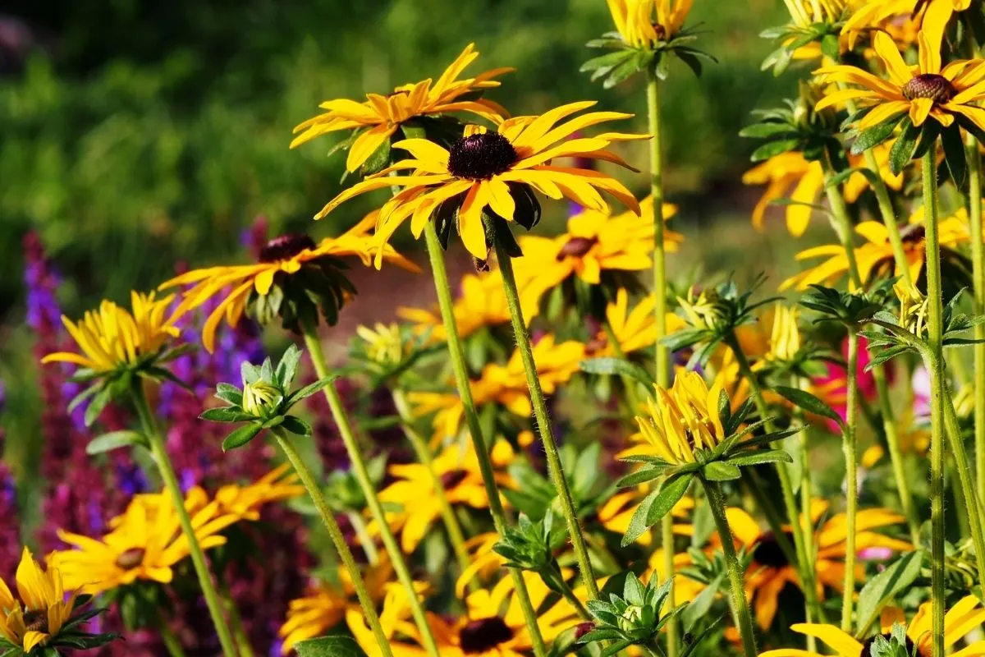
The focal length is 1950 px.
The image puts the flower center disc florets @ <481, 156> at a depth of 551mm.
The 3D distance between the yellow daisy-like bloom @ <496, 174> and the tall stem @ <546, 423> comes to 71mm.
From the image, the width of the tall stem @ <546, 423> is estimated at 4mm.
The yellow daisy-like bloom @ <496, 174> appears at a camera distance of 549mm.
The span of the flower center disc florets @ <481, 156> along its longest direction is 19mm.
